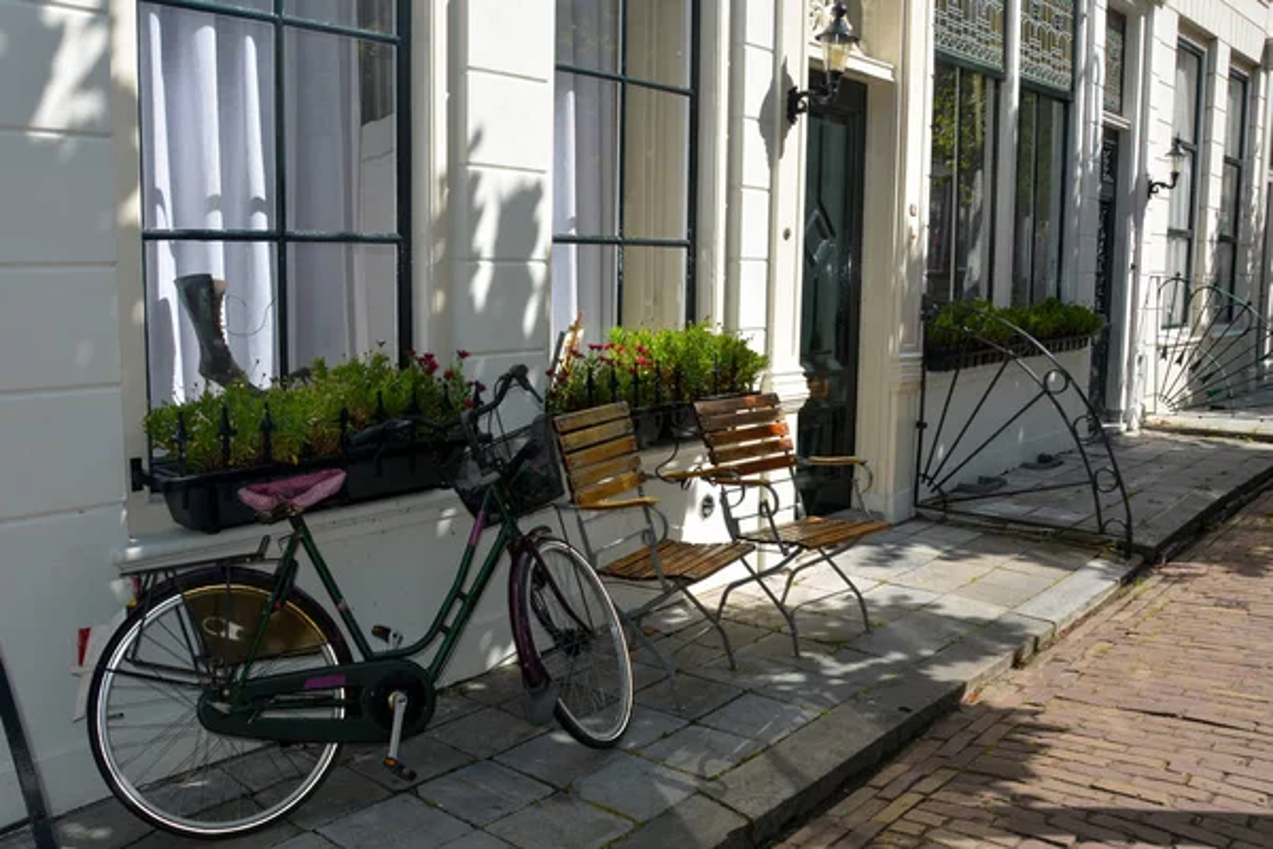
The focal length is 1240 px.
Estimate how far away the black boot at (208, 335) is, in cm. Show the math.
Edges: (198, 273), (224, 386)
Actual size ≈ 38.9 cm
Apparent size = √((224 − 198)² + (386 − 273)²) = 116 px
Distance from the camera = focal length × actual size ÷ apparent size = 1240 × 38.9 ÷ 116 = 415.8 cm
